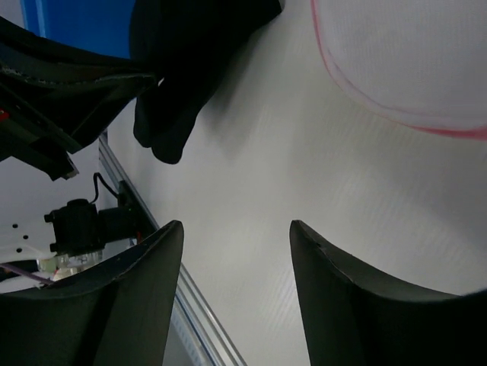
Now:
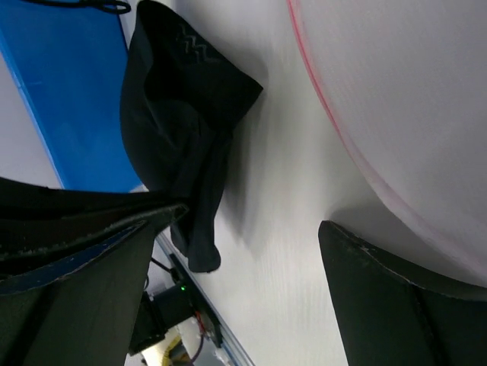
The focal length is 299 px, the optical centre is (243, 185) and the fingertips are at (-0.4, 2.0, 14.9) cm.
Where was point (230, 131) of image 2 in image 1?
[248, 34]
